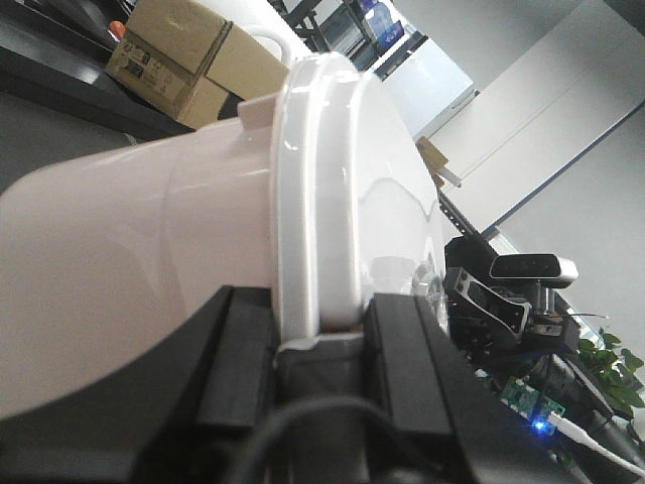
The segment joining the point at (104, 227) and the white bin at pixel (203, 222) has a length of 3.2cm.
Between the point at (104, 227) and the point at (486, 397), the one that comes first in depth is the point at (486, 397).
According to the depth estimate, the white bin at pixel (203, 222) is 13.0cm from the camera.
